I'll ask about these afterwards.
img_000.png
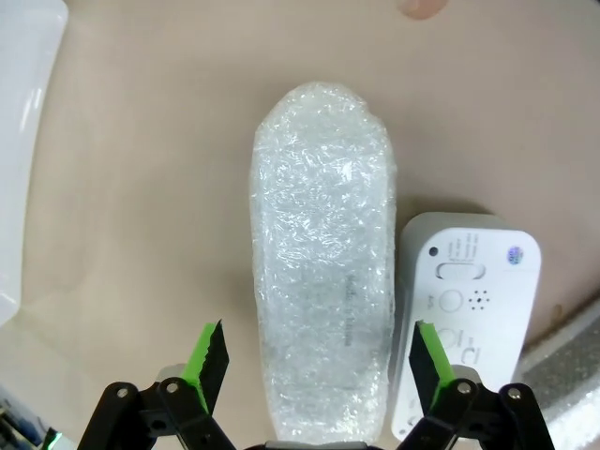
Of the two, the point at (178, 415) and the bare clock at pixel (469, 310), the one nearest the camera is the point at (178, 415).
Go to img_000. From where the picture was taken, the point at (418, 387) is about 4.9 inches away.
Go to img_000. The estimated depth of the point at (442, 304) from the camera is 6.0 inches.
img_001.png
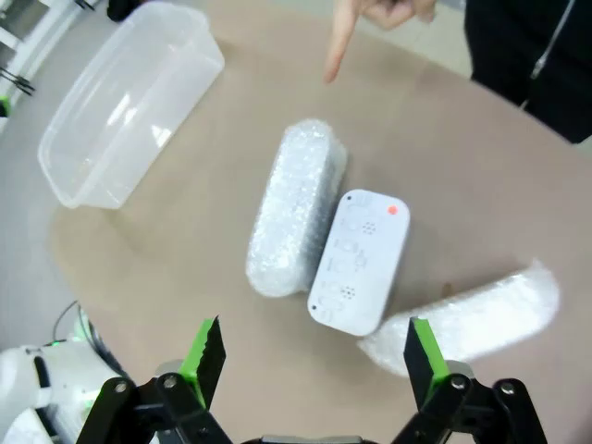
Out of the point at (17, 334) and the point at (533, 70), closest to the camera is the point at (533, 70).
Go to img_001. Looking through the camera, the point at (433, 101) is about 14.3 inches away.
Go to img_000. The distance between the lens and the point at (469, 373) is 4.1 inches.
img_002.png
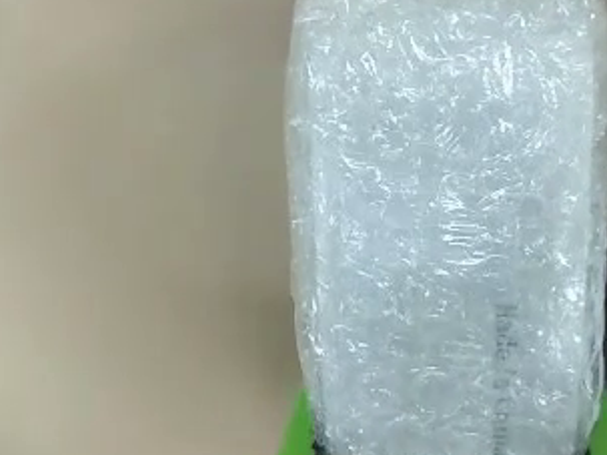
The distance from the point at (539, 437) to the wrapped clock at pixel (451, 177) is 1.9 inches.
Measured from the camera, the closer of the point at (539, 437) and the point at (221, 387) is the point at (539, 437).
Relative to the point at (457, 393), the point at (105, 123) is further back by 3.5 inches.
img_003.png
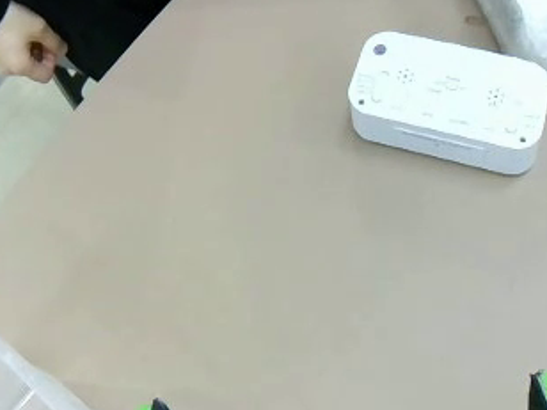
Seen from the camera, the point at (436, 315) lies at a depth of 16.5 inches.
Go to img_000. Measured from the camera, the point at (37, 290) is 9.6 inches away.
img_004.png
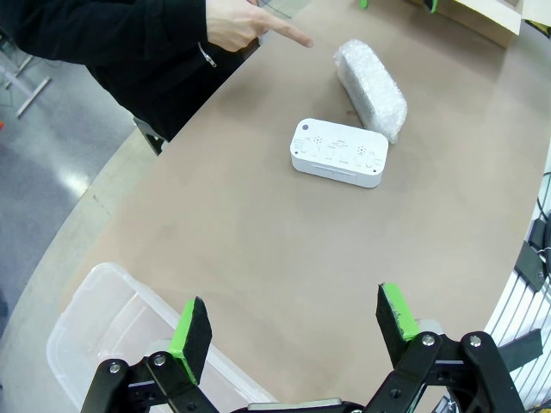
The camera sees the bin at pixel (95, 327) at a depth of 15.8 inches.
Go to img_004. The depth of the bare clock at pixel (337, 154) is 16.7 inches.
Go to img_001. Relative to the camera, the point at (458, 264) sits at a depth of 12.7 inches.
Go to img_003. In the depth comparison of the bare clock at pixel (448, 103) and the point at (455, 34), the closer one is the bare clock at pixel (448, 103).
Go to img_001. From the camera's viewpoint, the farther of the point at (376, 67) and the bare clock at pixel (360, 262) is the point at (376, 67).
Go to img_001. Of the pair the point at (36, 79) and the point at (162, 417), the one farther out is the point at (36, 79).
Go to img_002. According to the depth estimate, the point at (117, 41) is 7.9 inches from the camera.
